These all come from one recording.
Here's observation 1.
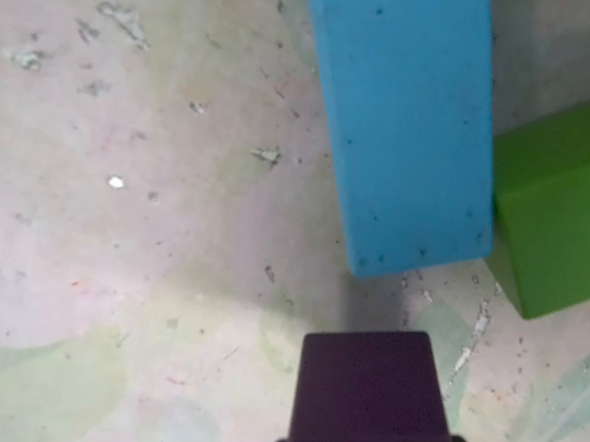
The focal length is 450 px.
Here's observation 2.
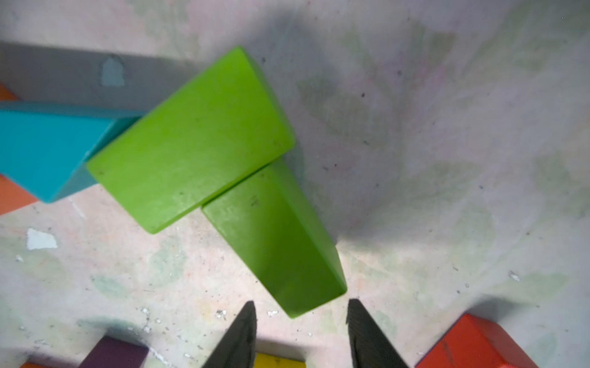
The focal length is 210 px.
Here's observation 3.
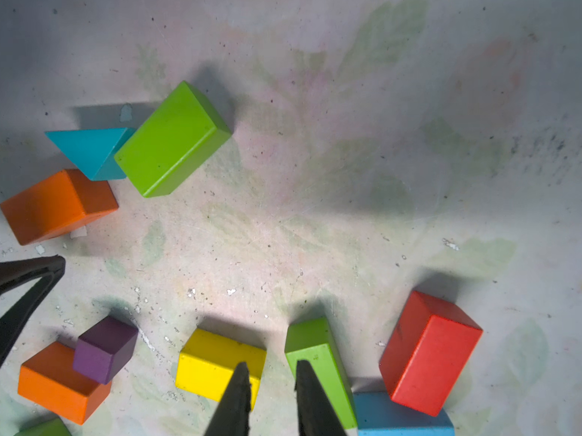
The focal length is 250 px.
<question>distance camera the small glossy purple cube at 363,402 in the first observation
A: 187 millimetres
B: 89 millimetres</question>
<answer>B</answer>
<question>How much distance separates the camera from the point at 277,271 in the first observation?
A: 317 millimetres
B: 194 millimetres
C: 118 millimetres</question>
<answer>C</answer>
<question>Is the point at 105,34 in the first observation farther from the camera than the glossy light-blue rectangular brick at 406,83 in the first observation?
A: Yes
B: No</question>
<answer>A</answer>
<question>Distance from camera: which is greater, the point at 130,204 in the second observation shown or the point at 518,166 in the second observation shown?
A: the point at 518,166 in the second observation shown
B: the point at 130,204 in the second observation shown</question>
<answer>A</answer>
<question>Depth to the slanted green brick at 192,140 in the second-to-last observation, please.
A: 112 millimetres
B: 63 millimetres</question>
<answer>B</answer>
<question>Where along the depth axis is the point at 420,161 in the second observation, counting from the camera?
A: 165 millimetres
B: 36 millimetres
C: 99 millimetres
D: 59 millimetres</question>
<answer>C</answer>
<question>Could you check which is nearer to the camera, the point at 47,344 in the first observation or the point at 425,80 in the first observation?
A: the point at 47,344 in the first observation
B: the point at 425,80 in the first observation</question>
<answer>B</answer>
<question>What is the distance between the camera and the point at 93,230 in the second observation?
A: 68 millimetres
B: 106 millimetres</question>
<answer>B</answer>
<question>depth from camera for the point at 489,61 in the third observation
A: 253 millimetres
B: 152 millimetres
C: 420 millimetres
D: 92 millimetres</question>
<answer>B</answer>
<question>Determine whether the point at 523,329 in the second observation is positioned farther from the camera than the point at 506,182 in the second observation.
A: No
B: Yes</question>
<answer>B</answer>
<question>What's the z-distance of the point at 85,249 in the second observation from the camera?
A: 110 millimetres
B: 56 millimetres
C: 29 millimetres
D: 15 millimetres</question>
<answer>A</answer>
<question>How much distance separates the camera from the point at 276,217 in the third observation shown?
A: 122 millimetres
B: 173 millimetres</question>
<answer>B</answer>
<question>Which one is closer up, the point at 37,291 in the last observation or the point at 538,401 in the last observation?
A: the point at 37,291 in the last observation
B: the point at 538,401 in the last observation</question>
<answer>A</answer>
